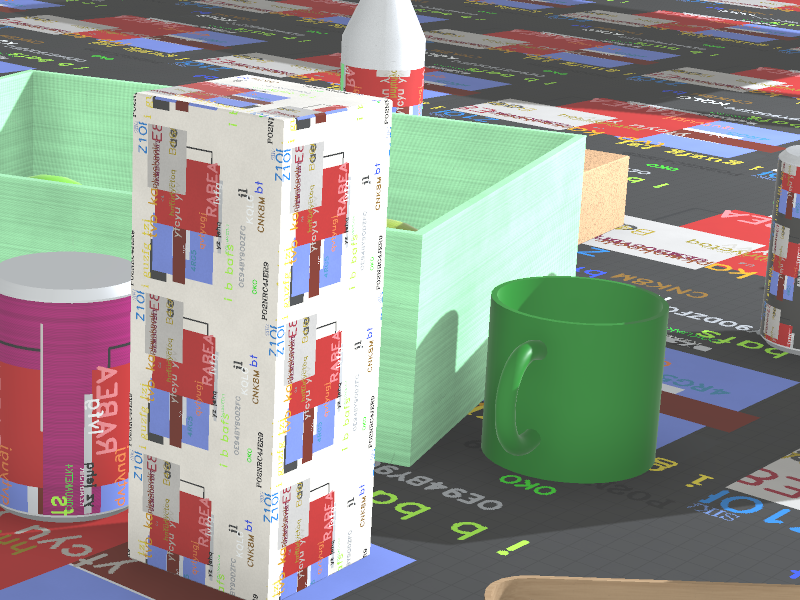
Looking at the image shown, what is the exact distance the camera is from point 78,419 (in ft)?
2.798

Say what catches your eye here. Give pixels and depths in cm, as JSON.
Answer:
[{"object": "mug", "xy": [574, 378], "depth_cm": 93.5}, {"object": "can", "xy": [64, 385], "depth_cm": 84.7}]

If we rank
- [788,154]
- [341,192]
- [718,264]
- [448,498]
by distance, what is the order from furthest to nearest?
[718,264], [788,154], [448,498], [341,192]

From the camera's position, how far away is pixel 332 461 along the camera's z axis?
0.811 metres

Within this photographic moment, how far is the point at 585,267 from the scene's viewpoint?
4.454 feet

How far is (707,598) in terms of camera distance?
79.4cm

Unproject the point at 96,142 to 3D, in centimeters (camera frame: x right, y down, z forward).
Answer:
(-20.9, -10.9, 131.7)

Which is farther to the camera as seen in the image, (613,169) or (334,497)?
(613,169)

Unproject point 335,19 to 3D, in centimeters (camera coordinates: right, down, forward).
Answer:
(-8.6, -37.4, 254.7)

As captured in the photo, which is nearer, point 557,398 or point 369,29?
point 557,398

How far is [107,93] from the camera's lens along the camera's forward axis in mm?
1305

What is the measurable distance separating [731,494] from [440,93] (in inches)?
44.69

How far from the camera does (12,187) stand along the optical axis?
1.002 m

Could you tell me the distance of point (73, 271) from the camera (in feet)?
2.849

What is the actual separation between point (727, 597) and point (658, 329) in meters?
0.189

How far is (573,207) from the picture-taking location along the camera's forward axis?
3.914ft

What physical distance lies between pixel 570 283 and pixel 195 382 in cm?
28.5

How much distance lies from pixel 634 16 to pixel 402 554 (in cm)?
198.4
